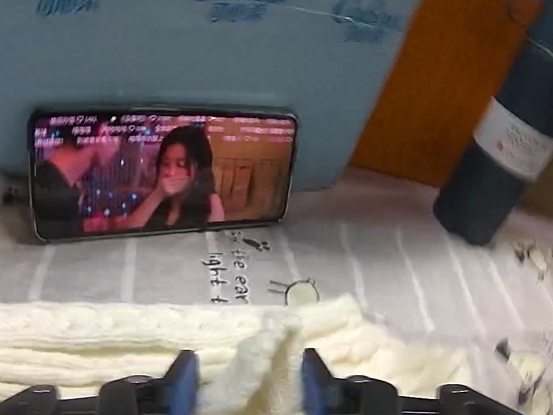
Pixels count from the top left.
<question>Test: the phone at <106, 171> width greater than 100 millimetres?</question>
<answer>No.</answer>
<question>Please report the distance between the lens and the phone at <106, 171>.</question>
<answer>About 226 millimetres.</answer>
